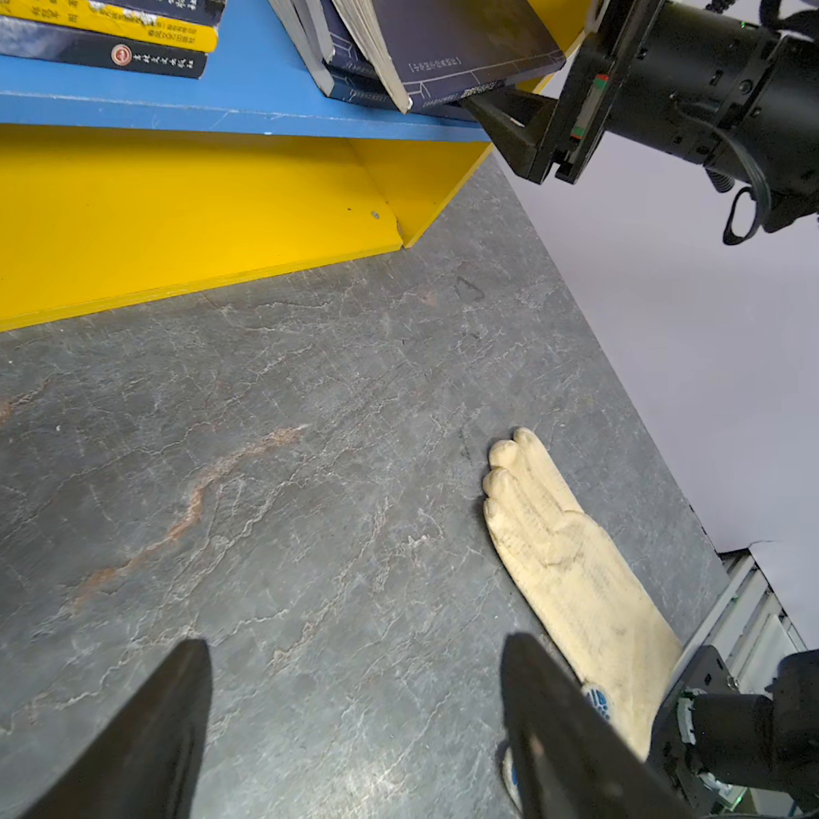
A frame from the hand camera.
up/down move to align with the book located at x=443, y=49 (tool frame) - up: 5.6 inches
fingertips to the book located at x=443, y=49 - 12.6 inches
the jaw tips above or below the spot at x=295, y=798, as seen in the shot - above
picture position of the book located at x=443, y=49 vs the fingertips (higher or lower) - higher
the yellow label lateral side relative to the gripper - left
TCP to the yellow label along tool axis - 6.6 inches
